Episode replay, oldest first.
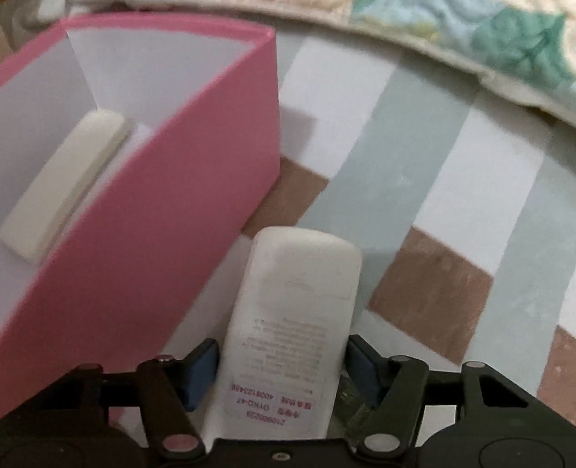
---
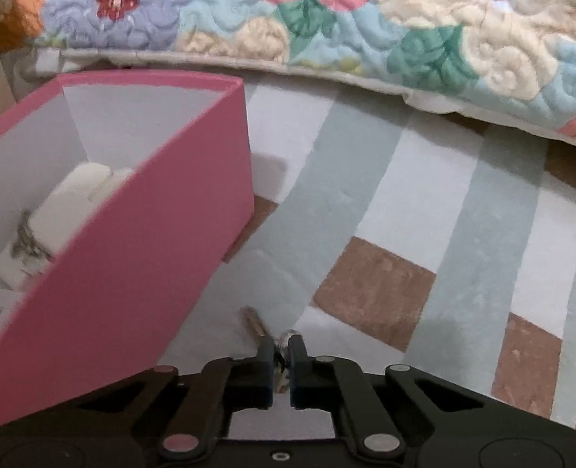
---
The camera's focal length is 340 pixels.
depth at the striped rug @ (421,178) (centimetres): 25.5
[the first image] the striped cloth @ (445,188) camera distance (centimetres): 21.6
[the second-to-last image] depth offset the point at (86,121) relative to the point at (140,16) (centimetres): 8.5
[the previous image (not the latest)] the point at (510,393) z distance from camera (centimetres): 6.6
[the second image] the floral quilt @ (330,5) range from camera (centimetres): 20.9
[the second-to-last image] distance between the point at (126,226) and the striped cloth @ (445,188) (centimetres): 19.7
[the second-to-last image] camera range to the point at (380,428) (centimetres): 5.8
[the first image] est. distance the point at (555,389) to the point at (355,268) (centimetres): 17.2
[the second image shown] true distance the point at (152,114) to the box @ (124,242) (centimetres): 14.0
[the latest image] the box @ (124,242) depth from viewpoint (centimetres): 12.8
